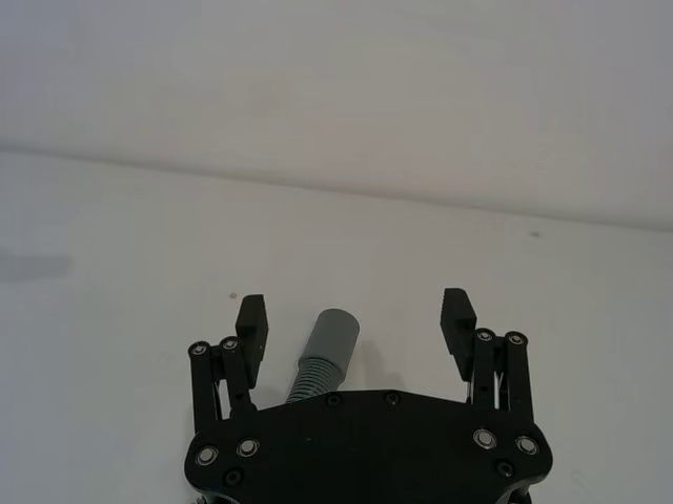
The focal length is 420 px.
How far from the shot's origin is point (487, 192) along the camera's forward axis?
376mm

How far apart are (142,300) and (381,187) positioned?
0.233 metres

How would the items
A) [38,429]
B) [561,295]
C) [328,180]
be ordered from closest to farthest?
1. [38,429]
2. [561,295]
3. [328,180]

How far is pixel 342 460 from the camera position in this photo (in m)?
0.098

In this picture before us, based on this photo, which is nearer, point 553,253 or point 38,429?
point 38,429

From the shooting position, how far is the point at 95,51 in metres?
0.374

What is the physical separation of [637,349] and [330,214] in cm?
24.2

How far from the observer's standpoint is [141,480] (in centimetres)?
19.9

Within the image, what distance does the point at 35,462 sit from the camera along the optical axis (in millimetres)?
207

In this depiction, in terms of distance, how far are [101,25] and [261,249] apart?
0.244 m

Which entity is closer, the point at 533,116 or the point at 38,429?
the point at 38,429

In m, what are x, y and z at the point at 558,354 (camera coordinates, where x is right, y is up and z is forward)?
(0.140, -0.064, 0.257)

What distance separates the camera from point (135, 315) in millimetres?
281

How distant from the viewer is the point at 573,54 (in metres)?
0.290

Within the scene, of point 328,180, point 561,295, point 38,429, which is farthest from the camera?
point 328,180

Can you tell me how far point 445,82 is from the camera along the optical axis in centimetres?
32.6

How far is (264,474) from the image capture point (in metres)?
0.096

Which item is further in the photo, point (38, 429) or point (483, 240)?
point (483, 240)

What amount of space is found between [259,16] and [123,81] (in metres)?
0.155

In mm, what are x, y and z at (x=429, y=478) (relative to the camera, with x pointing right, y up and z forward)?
(22, -52, 94)

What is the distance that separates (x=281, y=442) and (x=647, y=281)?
0.317m

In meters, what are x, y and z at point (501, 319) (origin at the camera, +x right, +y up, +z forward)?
(0.112, -0.046, 0.279)

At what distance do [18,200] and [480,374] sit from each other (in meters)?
0.413
